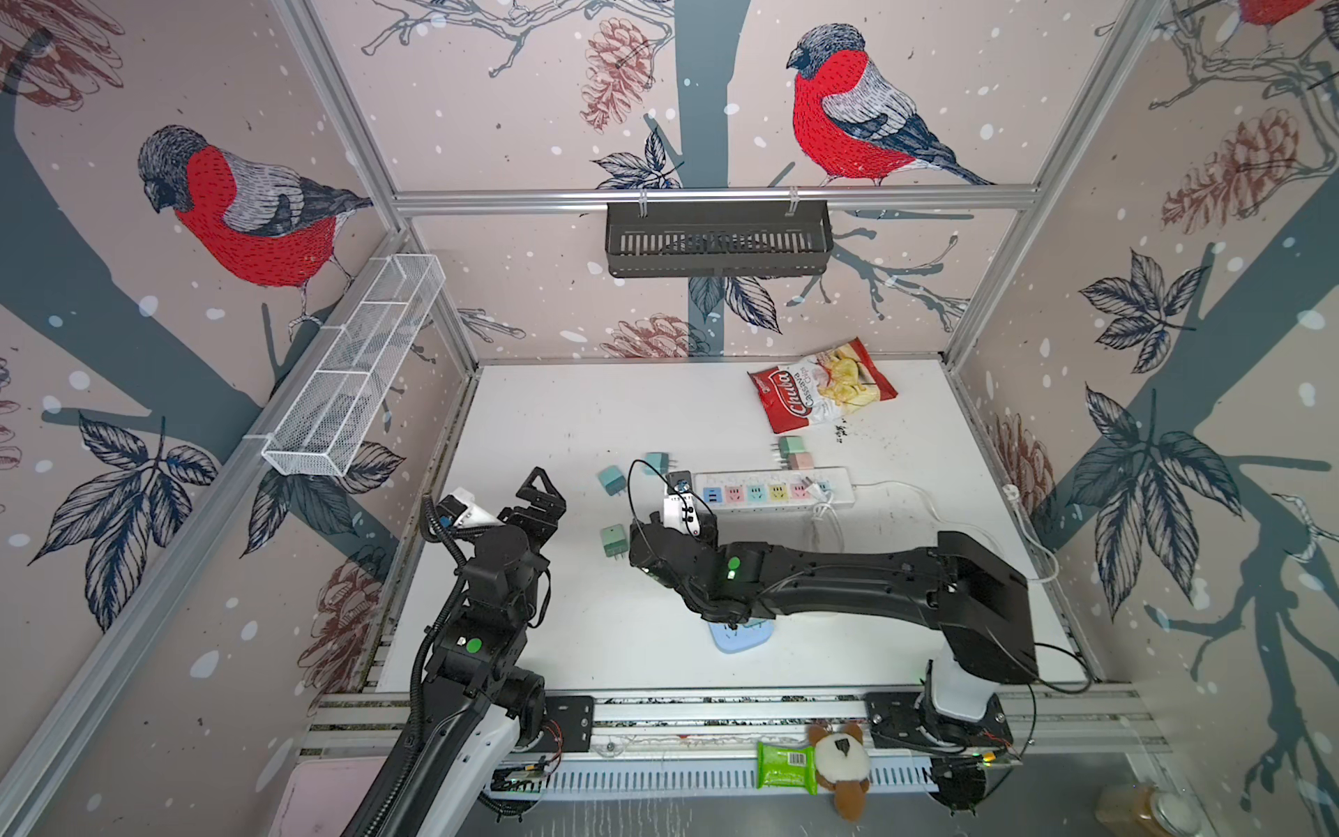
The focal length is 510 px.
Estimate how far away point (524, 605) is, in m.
0.59
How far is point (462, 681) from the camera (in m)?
0.52
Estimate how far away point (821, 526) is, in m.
0.93
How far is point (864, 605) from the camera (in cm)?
48.4
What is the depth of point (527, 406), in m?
1.16
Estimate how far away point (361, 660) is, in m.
0.86
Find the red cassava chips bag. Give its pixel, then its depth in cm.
(826, 385), 110.5 cm
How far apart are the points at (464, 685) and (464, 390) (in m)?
0.86
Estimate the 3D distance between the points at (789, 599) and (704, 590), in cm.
10.9
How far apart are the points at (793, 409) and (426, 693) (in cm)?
82.0
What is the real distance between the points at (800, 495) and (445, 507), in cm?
61.6
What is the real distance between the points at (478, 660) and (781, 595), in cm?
32.6
